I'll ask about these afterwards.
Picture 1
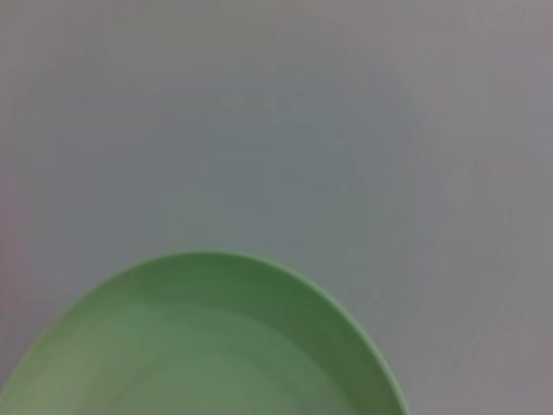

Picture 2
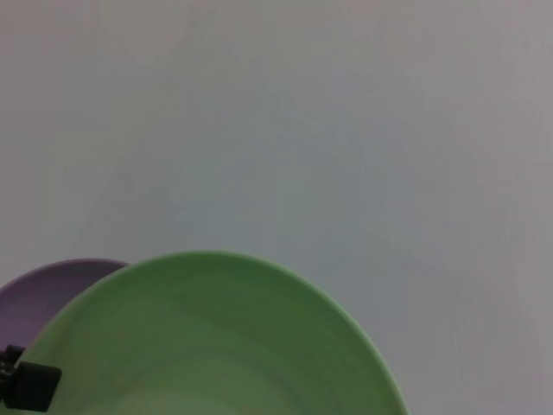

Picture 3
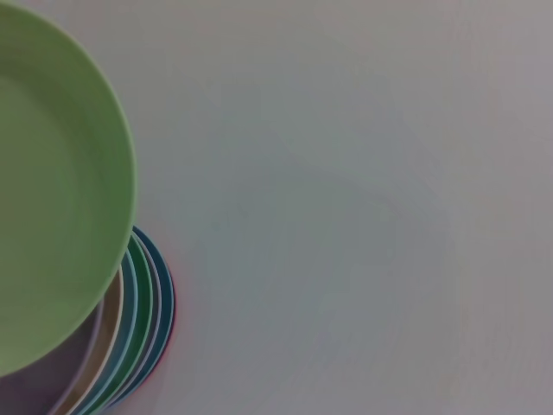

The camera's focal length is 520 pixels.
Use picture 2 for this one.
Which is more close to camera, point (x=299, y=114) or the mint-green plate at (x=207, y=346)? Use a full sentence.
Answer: Between point (x=299, y=114) and the mint-green plate at (x=207, y=346), the one more in the foreground is the mint-green plate at (x=207, y=346).
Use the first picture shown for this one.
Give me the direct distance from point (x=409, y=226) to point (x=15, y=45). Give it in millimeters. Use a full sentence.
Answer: Point (x=409, y=226) and point (x=15, y=45) are 253 millimeters apart.
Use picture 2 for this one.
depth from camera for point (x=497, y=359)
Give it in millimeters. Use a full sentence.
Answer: Measured from the camera, point (x=497, y=359) is 506 millimeters away.
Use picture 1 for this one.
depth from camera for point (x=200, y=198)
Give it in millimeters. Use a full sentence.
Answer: Relative to the camera, point (x=200, y=198) sits at a depth of 312 millimeters.
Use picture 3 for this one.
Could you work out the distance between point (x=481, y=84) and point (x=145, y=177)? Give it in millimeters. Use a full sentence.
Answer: In the real scene, point (x=481, y=84) and point (x=145, y=177) are separated by 362 millimeters, point to point.
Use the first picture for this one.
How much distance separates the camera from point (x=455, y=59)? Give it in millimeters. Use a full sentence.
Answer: The distance from the camera to point (x=455, y=59) is 275 millimeters.
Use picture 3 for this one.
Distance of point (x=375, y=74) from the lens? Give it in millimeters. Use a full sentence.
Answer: Measured from the camera, point (x=375, y=74) is 556 millimeters away.
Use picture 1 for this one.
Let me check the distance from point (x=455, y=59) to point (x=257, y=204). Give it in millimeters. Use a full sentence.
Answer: A straight line from point (x=455, y=59) to point (x=257, y=204) would be 133 millimeters long.
